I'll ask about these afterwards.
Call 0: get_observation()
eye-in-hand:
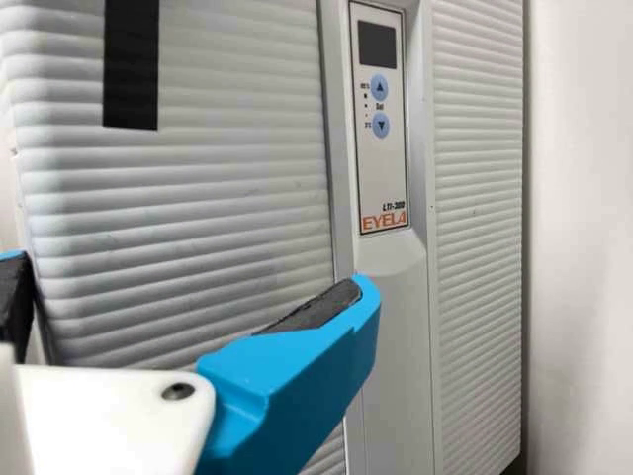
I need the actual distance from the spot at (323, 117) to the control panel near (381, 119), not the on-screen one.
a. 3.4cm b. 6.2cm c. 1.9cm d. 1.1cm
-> a
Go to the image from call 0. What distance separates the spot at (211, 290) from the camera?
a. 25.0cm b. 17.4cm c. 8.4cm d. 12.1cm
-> b
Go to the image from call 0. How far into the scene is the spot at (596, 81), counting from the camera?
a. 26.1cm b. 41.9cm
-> a
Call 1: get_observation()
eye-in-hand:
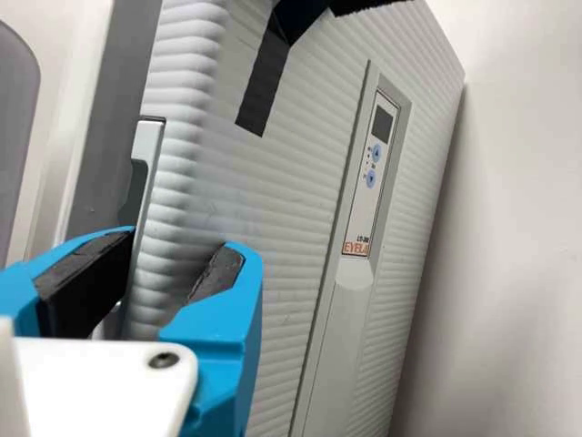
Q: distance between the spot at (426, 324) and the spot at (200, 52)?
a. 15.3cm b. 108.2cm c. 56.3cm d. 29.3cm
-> d
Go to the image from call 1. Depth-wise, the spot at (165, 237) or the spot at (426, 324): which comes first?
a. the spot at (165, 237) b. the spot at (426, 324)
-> a
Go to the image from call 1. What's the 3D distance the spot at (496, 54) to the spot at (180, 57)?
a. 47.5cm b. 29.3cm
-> b
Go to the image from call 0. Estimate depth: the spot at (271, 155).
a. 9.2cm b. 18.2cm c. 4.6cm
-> b
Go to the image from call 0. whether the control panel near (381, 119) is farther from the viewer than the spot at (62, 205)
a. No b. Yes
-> b
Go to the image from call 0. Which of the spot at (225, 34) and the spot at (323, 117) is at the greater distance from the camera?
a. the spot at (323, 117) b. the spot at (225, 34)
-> a
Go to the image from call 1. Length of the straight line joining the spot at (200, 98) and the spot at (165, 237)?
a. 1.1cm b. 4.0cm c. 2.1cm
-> b
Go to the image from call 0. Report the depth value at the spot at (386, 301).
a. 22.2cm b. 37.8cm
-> a
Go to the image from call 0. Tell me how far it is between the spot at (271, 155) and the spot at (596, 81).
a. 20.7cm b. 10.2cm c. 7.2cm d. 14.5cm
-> a
